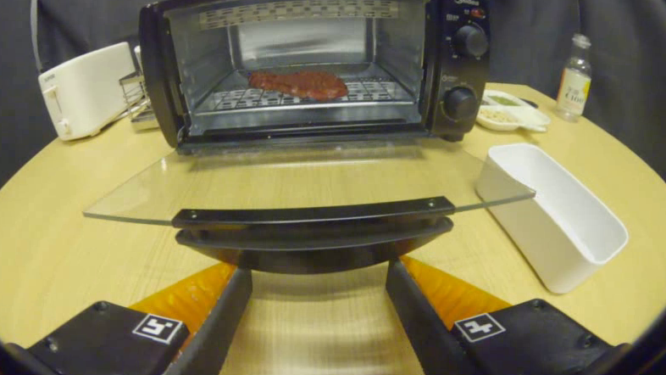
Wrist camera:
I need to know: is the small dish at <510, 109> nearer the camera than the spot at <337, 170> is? Nope
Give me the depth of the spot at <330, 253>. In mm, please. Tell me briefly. Maybe 105 millimetres.
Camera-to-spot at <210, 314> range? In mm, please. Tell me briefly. Roughly 90 millimetres from the viewpoint.
